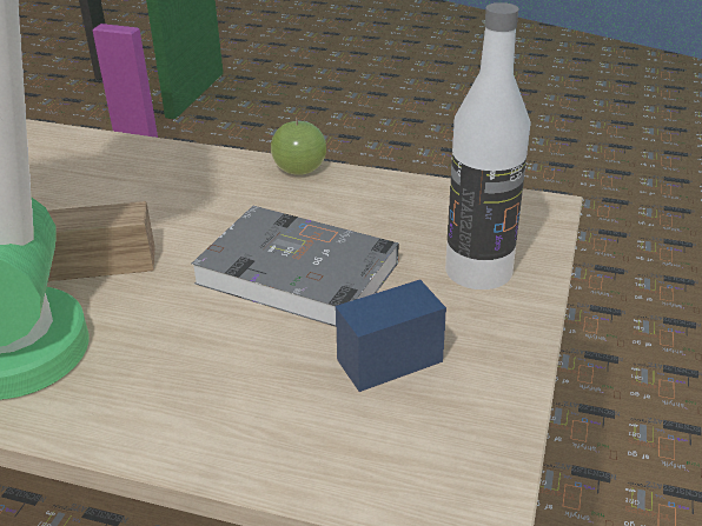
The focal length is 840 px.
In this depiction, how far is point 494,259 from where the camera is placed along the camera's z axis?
35.19 inches

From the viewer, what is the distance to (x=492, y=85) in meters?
0.796

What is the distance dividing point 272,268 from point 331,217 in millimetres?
159

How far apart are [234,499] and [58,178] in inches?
23.73

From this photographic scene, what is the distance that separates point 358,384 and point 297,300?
0.431 ft

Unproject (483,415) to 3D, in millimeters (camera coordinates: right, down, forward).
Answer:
(121, 140, 767)

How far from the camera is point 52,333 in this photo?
818 millimetres

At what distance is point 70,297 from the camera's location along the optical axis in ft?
2.832

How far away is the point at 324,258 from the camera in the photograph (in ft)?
3.021

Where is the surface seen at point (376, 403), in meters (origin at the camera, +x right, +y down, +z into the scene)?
(0.024, 0.130, 0.783)

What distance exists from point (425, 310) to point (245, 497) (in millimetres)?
232

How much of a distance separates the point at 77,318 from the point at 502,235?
43.9cm

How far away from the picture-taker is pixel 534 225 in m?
1.017

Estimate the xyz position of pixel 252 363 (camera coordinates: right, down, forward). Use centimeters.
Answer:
(-9.6, 9.8, 83.0)

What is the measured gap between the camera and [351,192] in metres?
1.085

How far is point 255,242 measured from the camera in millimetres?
947

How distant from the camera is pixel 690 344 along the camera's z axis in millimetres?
1867
